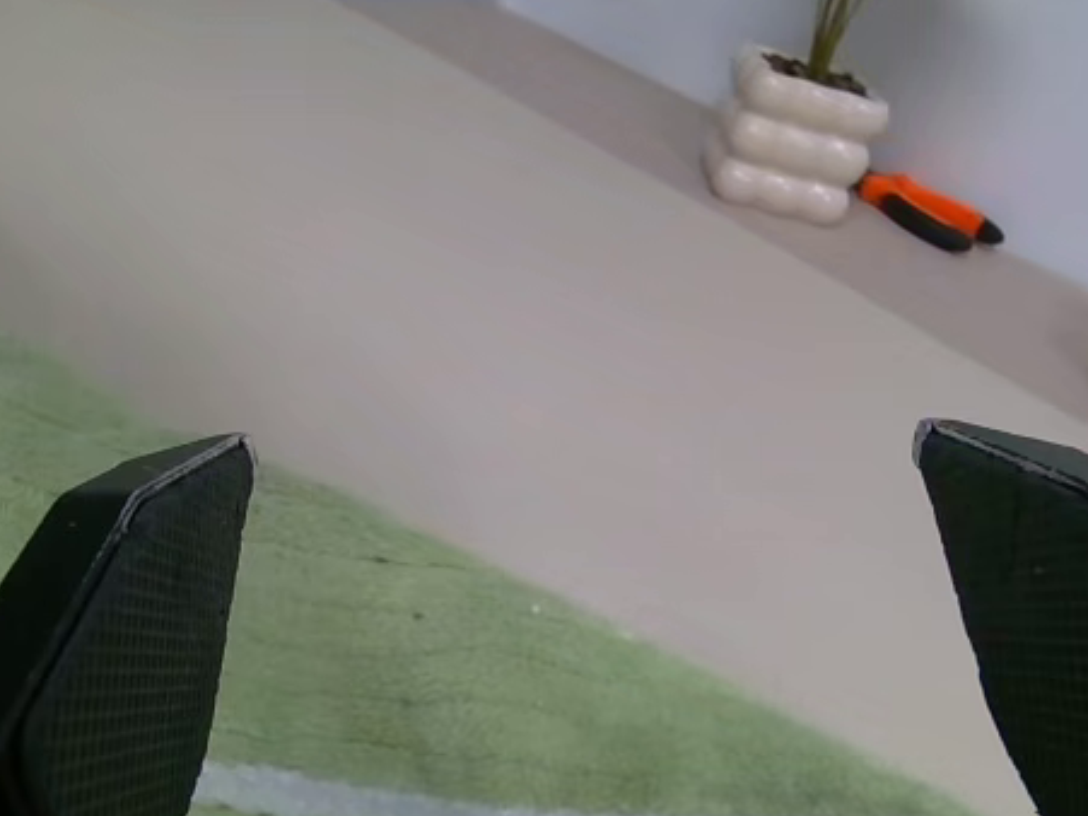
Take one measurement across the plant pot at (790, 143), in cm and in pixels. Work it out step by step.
True span ≈ 9.0 cm
Edge pixels: (723, 114), (862, 175)
Span in the image = √((862 − 723)² + (175 − 114)²) = 152 px
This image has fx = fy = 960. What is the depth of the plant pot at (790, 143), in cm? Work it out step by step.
Distance = focal length × true span ÷ span in the image = 960 × 9.0 ÷ 152 = 56.8 cm
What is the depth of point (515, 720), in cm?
21.4
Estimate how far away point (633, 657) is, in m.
0.241
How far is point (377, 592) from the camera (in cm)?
23.5
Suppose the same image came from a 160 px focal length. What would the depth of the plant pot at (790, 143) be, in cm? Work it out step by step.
Distance = focal length × true span ÷ span in the image = 160 × 9.0 ÷ 152 = 9.5 cm
